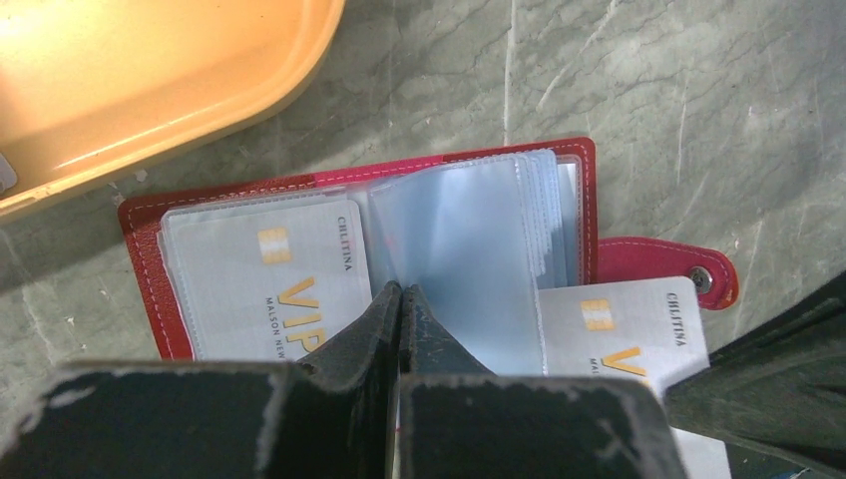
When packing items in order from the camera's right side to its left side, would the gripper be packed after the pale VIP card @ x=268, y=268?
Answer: No.
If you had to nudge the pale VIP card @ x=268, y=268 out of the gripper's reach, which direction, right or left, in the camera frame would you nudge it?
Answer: Left.
